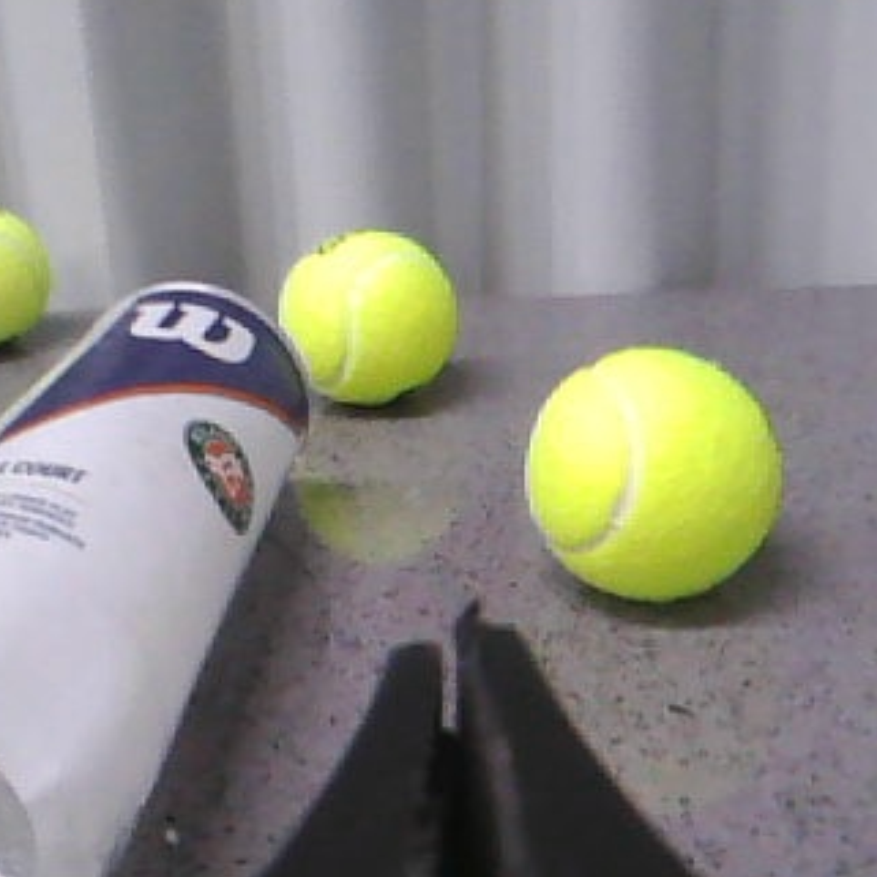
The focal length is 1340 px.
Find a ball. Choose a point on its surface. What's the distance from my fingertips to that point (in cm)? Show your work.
Where the fingertips would meet: at (468, 736), depth ≈ 11.7 cm
Ball: at (364, 312), depth ≈ 48.6 cm
Ahead = object depth - fingertip depth = 48.6 - 11.7 = 36.9 cm
Right of the fingertips ≈ -2.8 cm
Down from the fingertips ≈ -5.2 cm
Straight-line distance = √(ahead² + right² + down²) = √(36.9² + (-2.8)² + (-5.2)²) = 37.4 cm
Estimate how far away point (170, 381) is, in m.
0.33
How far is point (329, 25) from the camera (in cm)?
63.6
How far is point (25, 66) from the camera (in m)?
0.65
